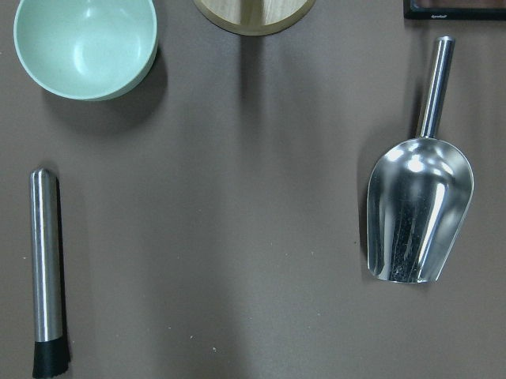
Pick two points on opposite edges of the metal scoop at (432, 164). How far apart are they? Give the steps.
Real span ≈ 8.1 cm
Edge pixels: (391, 148), (473, 180)
Span in pixels = √((473 − 391)² + (180 − 148)²) = 88 px
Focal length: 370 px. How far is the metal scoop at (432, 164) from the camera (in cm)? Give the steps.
Distance = focal length × real span / span in pixels = 370 × 8.1 / 88 = 34.1 cm
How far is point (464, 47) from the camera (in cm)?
38.4
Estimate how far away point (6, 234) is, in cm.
38.6
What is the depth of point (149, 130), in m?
0.39
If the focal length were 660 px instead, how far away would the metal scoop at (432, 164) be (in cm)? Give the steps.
Distance = focal length × real span / span in pixels = 660 × 8.1 / 88 = 60.8 cm
